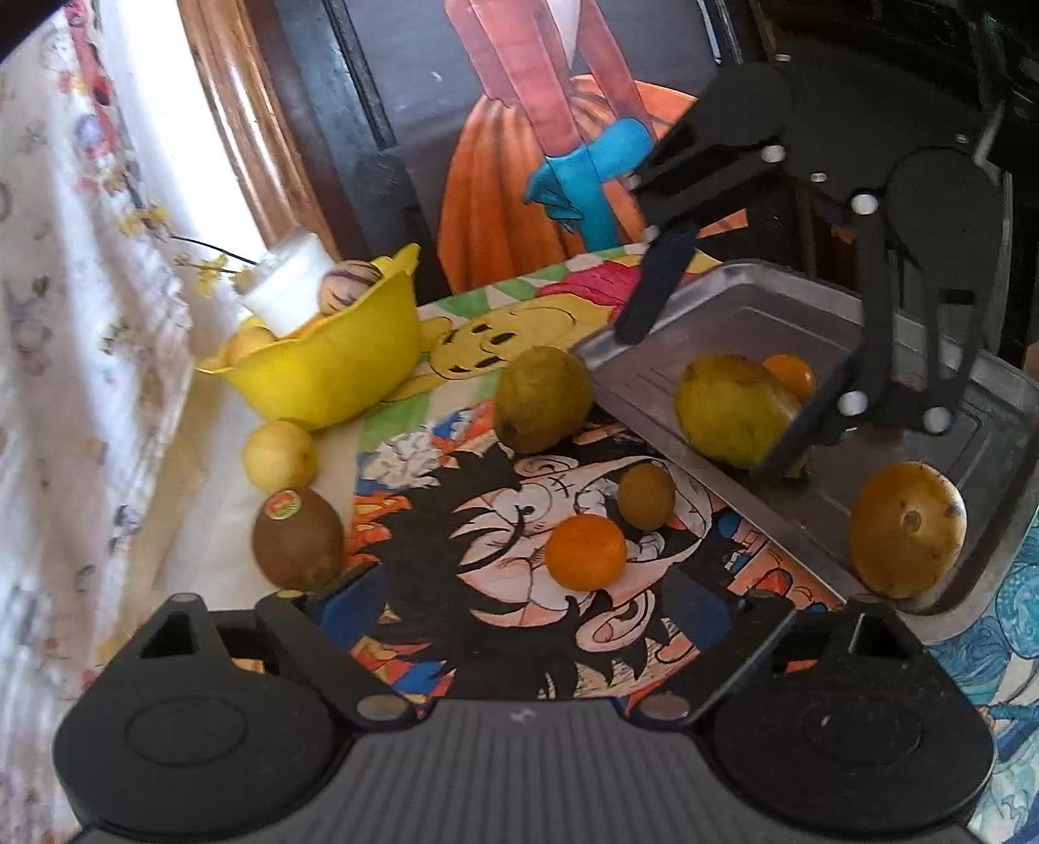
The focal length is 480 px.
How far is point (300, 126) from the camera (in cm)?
53.9
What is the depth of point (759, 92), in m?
0.123
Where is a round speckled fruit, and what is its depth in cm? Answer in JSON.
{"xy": [907, 528], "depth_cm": 12.4}
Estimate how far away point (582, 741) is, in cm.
5.1
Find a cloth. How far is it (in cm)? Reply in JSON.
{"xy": [124, 317], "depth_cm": 23.9}
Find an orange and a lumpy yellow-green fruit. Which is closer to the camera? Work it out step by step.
Orange: at (586, 555), depth ~ 18.5 cm
Lumpy yellow-green fruit: at (543, 400), depth ~ 25.1 cm
Comparison: 18.5 < 25.1
Closer: orange
